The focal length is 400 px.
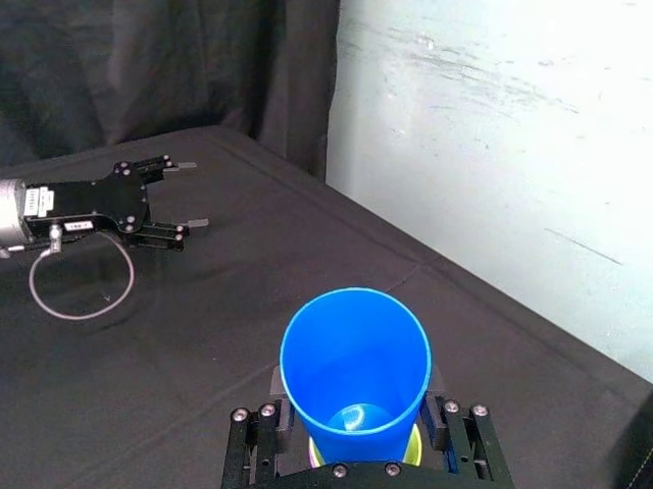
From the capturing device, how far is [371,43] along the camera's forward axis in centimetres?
83.4

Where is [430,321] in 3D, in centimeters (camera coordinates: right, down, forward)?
(10.6, 7.5, 42.7)

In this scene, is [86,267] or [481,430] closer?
[481,430]

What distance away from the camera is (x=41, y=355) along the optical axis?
373 millimetres

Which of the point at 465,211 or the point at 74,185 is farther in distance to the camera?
the point at 465,211

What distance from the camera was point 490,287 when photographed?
471mm

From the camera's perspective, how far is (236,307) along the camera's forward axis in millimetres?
434

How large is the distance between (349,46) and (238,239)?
1.930 feet

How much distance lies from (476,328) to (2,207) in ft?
1.469

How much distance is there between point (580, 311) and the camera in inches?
26.52

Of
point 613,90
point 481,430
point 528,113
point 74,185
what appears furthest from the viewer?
point 528,113

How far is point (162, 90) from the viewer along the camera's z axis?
2.464ft

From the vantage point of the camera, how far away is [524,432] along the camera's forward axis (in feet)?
1.086

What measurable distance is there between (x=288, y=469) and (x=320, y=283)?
0.696 feet

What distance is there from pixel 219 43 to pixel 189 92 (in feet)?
0.359

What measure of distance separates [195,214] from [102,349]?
24.6cm

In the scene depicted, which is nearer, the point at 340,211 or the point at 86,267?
the point at 86,267

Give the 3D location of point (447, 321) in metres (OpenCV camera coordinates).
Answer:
(0.125, 0.075, 0.428)

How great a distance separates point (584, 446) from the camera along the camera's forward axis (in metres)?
0.323

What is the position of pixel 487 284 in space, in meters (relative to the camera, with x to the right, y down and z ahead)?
(0.186, 0.040, 0.476)

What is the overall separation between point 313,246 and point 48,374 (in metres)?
0.311

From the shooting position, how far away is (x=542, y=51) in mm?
586

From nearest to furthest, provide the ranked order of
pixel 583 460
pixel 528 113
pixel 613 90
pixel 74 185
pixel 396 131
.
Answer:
1. pixel 583 460
2. pixel 74 185
3. pixel 613 90
4. pixel 528 113
5. pixel 396 131
